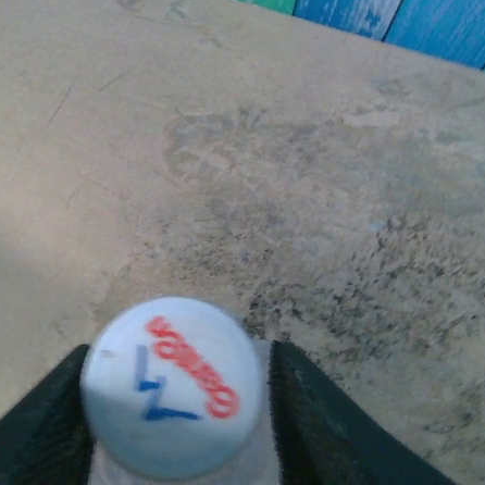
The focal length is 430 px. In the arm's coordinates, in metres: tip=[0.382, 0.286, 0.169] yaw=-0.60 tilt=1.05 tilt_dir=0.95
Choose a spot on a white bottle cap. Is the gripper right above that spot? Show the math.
White bottle cap: at (170, 388)
Where the gripper would land: (186, 366)
Offset right in the picture ≈ -0.003 m
Offset up in the picture ≈ -0.008 m
Picture right, in the arm's axes = (cos(yaw), sin(yaw)) = (cos(-0.60), sin(-0.60)) = (0.825, -0.565)
Picture up, in the arm's axes = (-sin(yaw), cos(yaw)) = (0.565, 0.825)
Move = offset right × picture right + offset up × picture up = -0.003 × (0.825, -0.565) + (-0.008) × (0.565, 0.825) = (-0.007, -0.005) m
Goal = tip + move = (0.382, 0.286) + (-0.007, -0.005) = (0.375, 0.281) m
Distance to move = √((-0.007)² + (-0.005)²) = 0.009 m
Lined up (within 0.02 m)? 0.009 < 0.02, so yes
